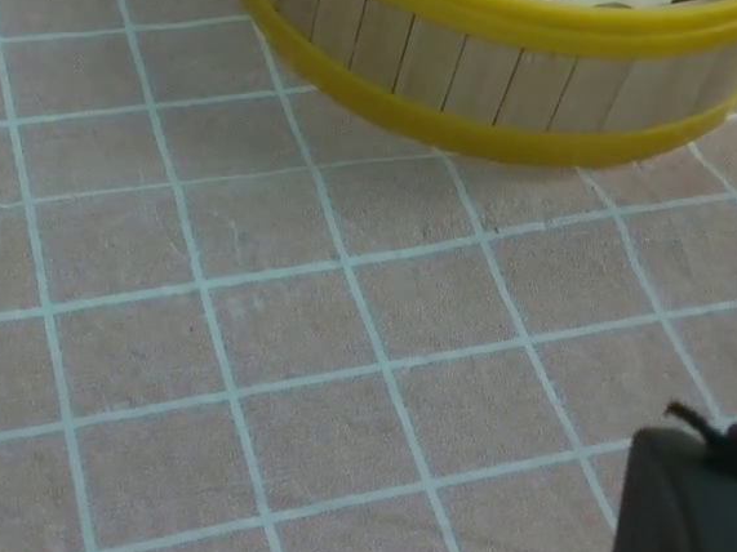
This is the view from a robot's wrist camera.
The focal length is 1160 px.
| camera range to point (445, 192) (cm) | 40.2 |
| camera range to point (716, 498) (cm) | 10.4 |
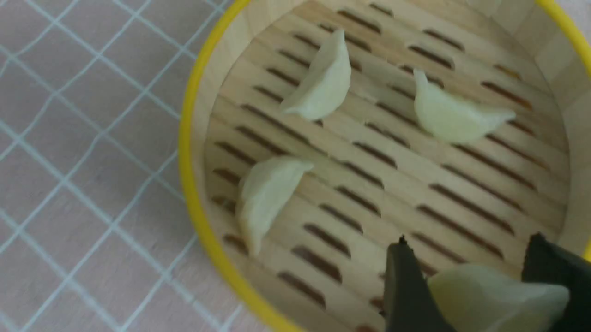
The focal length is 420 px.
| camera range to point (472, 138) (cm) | 23.0 |
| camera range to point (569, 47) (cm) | 22.6 |
